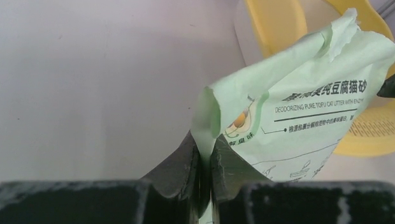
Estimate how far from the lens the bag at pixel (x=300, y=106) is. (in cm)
19.4 cm

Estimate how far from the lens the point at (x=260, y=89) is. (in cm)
11.9 cm

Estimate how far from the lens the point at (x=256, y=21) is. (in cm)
42.8 cm

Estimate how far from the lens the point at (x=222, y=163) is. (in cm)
9.4 cm

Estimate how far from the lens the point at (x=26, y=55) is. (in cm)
34.1 cm

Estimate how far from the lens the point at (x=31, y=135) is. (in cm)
29.9 cm

